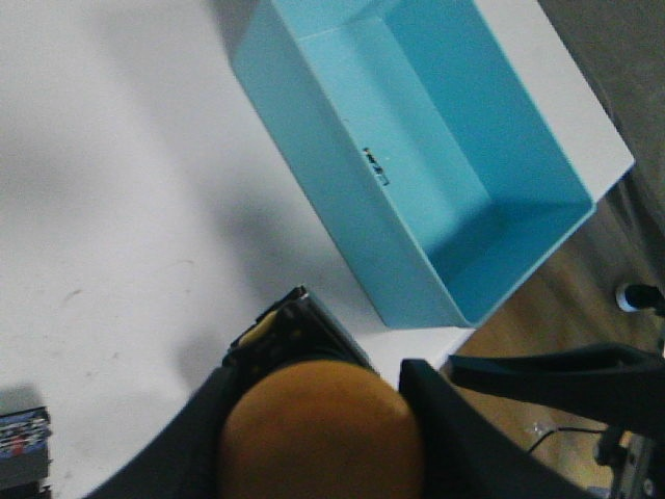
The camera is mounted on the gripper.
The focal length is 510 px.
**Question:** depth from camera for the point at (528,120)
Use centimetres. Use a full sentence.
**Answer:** Seen from the camera, the point at (528,120) lies at a depth of 52.3 centimetres.

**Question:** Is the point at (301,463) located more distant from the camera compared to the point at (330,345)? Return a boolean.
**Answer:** False

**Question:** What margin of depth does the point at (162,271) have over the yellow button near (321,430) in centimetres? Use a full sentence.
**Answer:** The depth of the point at (162,271) exceeds that of the yellow button near (321,430) by 30.5 centimetres.

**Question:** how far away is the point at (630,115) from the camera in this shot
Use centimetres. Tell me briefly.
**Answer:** The point at (630,115) sits 86.6 centimetres from the camera.

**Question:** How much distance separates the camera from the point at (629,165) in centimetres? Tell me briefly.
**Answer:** The point at (629,165) sits 80.1 centimetres from the camera.

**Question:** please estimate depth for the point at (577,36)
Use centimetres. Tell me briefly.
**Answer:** The depth at the point at (577,36) is 85.2 centimetres.

